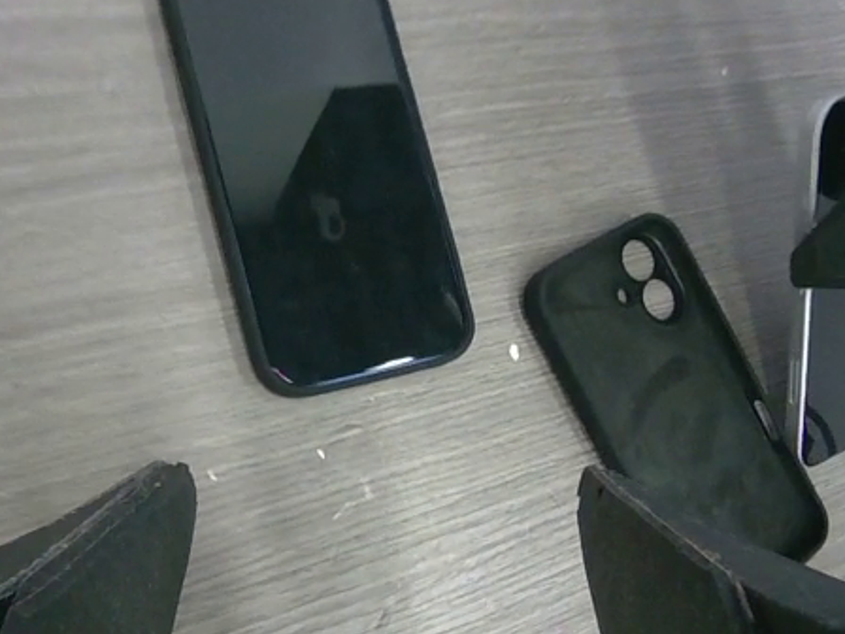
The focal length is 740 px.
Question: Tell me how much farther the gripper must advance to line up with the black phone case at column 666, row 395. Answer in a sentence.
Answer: That'd be 4.0 inches.

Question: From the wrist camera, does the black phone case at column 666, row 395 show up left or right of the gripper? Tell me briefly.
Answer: From what I can see, right.

